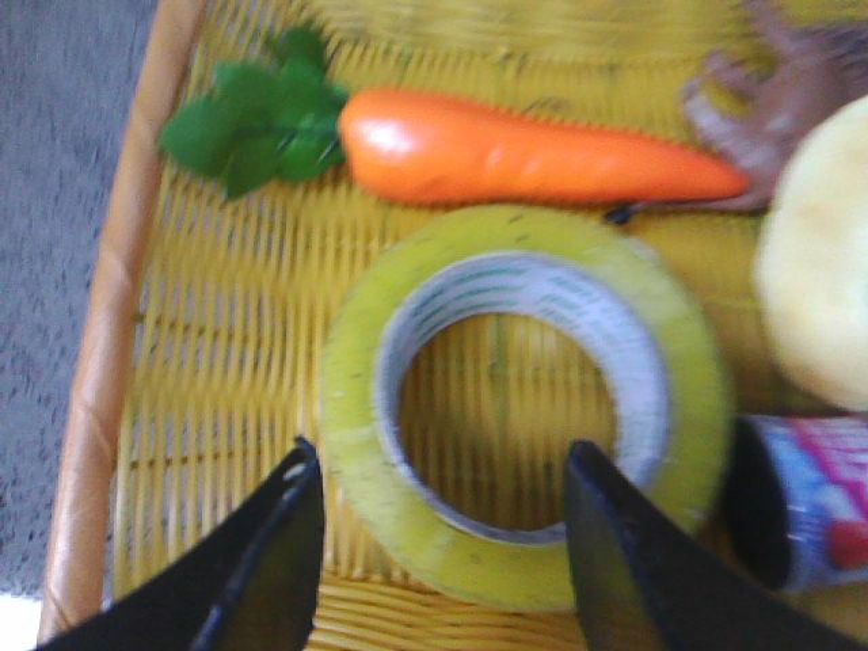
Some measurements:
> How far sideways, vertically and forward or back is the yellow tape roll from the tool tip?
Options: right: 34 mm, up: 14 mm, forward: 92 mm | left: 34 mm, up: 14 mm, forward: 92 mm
right: 34 mm, up: 14 mm, forward: 92 mm
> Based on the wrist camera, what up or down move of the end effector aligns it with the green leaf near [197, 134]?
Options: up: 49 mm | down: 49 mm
up: 49 mm
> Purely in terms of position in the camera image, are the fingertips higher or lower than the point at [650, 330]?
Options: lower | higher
lower
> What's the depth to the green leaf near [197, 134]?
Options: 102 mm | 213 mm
213 mm
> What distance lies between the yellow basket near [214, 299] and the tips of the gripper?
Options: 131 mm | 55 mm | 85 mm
131 mm
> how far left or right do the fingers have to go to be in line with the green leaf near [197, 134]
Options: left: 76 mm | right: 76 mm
left: 76 mm
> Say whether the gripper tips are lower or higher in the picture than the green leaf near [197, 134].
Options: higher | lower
lower
